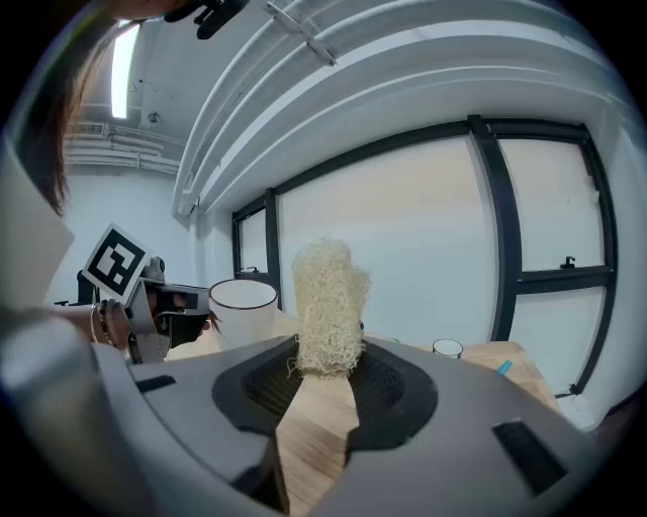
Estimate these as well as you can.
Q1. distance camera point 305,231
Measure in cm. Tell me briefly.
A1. About 121.4 cm.

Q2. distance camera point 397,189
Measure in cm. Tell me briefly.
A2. About 79.5 cm.

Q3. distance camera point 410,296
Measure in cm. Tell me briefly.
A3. About 76.5 cm.

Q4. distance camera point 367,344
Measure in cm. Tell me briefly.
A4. About 8.6 cm.

